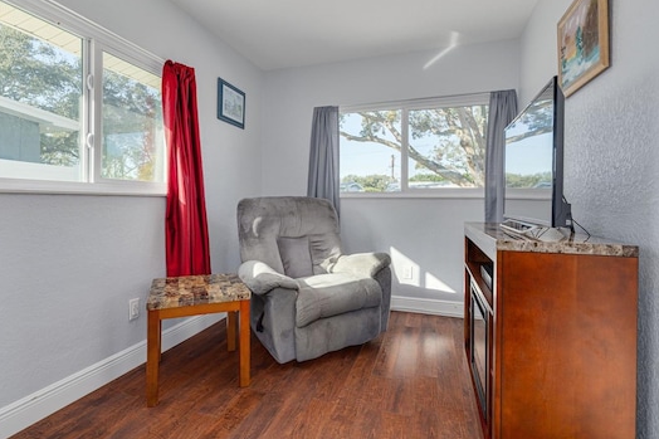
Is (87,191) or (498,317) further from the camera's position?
(87,191)

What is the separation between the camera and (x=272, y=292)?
2.03 metres

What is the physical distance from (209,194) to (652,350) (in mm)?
2613

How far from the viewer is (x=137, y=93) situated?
7.08 ft

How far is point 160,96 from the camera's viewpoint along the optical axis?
232cm

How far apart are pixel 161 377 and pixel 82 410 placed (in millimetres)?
389

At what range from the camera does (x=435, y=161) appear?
3.17 m

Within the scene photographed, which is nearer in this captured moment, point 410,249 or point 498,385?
point 498,385

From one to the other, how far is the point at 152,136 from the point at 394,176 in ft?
6.66

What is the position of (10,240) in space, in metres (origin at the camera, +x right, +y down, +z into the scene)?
(-1.34, 0.09, 1.46)

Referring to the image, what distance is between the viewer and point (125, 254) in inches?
79.5

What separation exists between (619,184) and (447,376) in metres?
1.30

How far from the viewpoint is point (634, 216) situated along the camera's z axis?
1.30 metres

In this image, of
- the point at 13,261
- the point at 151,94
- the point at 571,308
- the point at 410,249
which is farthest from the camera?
the point at 410,249

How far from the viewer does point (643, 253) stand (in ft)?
4.15

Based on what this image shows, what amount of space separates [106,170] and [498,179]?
2747 mm

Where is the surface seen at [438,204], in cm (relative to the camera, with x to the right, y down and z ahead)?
(94, -14, 312)

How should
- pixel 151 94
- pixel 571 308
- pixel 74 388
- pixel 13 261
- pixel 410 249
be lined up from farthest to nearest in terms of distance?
pixel 410 249 → pixel 151 94 → pixel 74 388 → pixel 13 261 → pixel 571 308

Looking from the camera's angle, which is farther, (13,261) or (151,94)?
(151,94)

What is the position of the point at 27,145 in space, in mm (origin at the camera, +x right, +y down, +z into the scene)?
(-1375, -339, 1570)

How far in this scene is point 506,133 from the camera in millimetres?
2116

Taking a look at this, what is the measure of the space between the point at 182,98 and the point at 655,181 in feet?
7.95

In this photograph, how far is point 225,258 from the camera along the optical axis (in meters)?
3.04
